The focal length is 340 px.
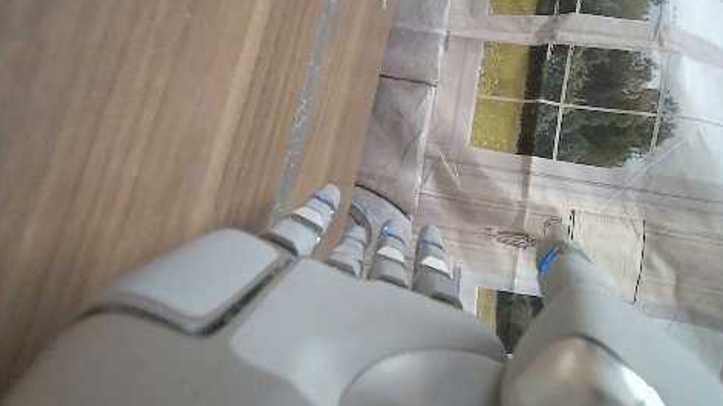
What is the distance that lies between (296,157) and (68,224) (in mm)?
155

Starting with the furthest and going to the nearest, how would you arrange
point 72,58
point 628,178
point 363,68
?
point 628,178, point 363,68, point 72,58

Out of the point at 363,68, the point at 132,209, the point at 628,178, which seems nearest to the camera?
the point at 132,209

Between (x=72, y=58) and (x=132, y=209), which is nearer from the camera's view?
(x=72, y=58)

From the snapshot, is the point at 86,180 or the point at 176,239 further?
the point at 176,239

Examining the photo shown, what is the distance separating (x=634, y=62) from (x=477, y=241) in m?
0.317

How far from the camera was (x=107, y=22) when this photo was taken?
98 mm

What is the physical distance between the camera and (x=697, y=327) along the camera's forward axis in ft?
1.377

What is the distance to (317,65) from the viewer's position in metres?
0.251

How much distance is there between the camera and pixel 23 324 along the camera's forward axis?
0.309 feet

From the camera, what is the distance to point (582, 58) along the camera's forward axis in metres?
0.447

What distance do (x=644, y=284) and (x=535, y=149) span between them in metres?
0.237

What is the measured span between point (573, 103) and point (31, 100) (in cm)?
53.7

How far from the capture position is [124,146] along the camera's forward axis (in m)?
0.110

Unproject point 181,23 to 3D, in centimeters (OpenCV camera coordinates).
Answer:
(-5.7, -5.4, 12.1)

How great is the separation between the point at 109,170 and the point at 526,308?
1.651 feet

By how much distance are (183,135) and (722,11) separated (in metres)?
0.714

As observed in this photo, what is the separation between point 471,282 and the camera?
0.484 meters

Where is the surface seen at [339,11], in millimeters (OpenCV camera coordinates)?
(-15, -137, 270)

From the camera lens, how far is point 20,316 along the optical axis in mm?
93

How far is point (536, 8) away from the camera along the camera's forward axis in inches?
18.53

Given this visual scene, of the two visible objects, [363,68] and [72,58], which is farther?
[363,68]

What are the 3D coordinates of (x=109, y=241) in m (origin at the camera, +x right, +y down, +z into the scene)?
(-0.074, 0.011, 0.113)
